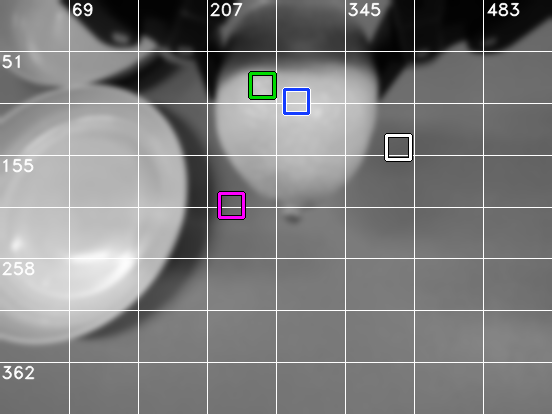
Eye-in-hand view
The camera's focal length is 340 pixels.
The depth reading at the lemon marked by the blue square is 0.107 m.
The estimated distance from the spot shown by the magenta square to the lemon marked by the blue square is 0.159 m.
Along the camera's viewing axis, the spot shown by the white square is 0.251 m out.
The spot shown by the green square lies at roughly 0.109 m from the camera.
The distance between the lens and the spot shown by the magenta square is 0.257 m.
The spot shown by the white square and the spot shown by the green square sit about 0.172 m from each other.
